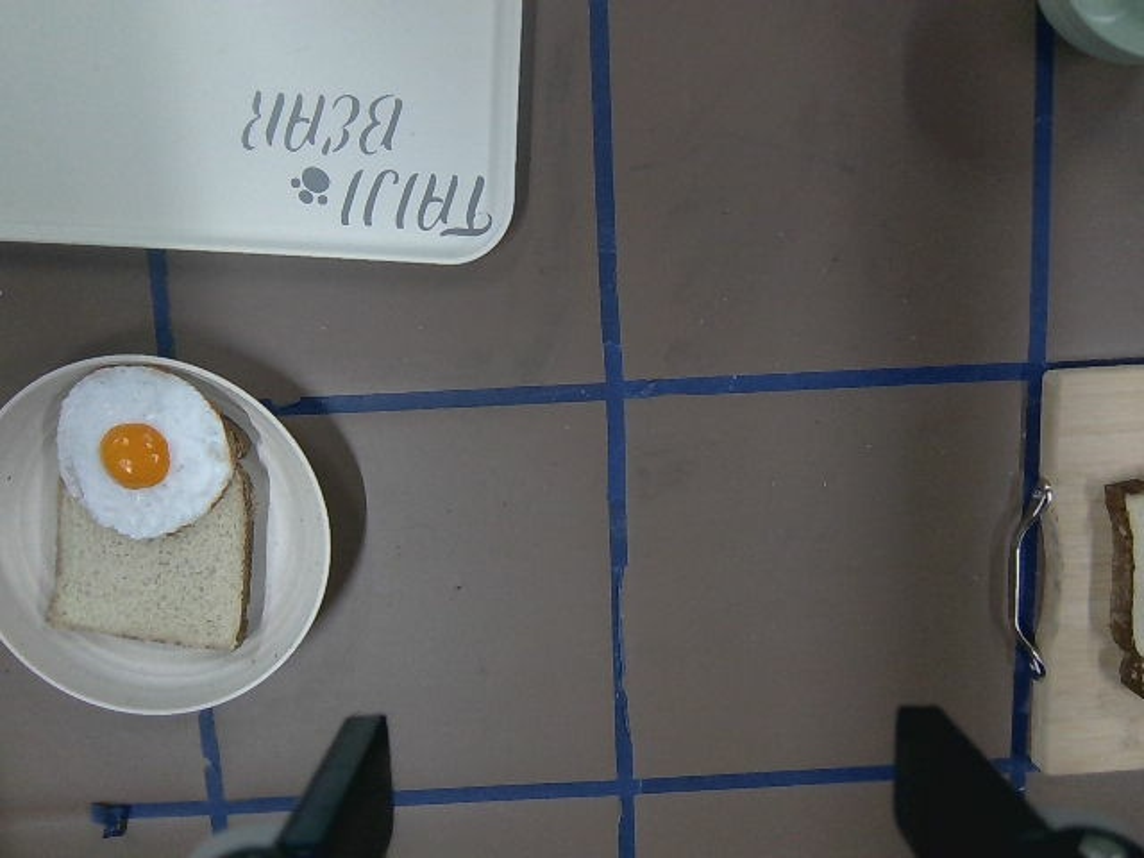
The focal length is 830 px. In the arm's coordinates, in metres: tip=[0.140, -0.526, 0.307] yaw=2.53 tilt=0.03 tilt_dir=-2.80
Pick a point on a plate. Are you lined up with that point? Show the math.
Plate: at (109, 671)
Going straight down, the gripper lands at: (588, 486)
Gap right in the picture: about -0.271 m
Gap up in the picture: about -0.099 m
Picture right, in the arm's axes = (cos(yaw), sin(yaw)) = (cos(2.53), sin(2.53)) = (-0.819, 0.574)
Picture up, in the arm's axes = (-sin(yaw), cos(yaw)) = (-0.574, -0.819)
Move = gap right * picture right + gap up * picture up = -0.271 * (-0.819, 0.574) + (-0.099) * (-0.574, -0.819) = (0.279, -0.074) m
Target = tip + move = (0.140, -0.526) + (0.279, -0.074) = (0.419, -0.600) m
Distance to move = sqrt(0.279^2 + (-0.074)^2) = 0.289 m
Lined up (within 0.02 m)? 0.289 >= 0.02, so no
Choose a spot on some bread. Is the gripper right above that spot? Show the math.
Bread: at (176, 588)
Going straight down, the gripper lands at: (588, 486)
Gap right in the picture: about -0.226 m
Gap up in the picture: about -0.050 m
Picture right, in the arm's axes = (cos(yaw), sin(yaw)) = (cos(2.53), sin(2.53)) = (-0.819, 0.574)
Picture up, in the arm's axes = (-sin(yaw), cos(yaw)) = (-0.574, -0.819)
Move = gap right * picture right + gap up * picture up = -0.226 * (-0.819, 0.574) + (-0.050) * (-0.574, -0.819) = (0.214, -0.089) m
Target = tip + move = (0.140, -0.526) + (0.214, -0.089) = (0.354, -0.615) m
Distance to move = sqrt(0.214^2 + (-0.089)^2) = 0.232 m
Lined up (within 0.02 m)? 0.232 >= 0.02, so no
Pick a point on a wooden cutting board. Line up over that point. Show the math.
Wooden cutting board: at (1085, 715)
Going straight down, the gripper lands at: (588, 486)
Gap right in the picture: about 0.285 m
Gap up in the picture: about -0.140 m
Picture right, in the arm's axes = (cos(yaw), sin(yaw)) = (cos(2.53), sin(2.53)) = (-0.819, 0.574)
Picture up, in the arm's axes = (-sin(yaw), cos(yaw)) = (-0.574, -0.819)
Move = gap right * picture right + gap up * picture up = 0.285 * (-0.819, 0.574) + (-0.140) * (-0.574, -0.819) = (-0.153, 0.278) m
Target = tip + move = (0.140, -0.526) + (-0.153, 0.278) = (-0.013, -0.248) m
Distance to move = sqrt((-0.153)^2 + 0.278^2) = 0.317 m
Lined up to begin with (within 0.02 m)? 0.317 >= 0.02, so no
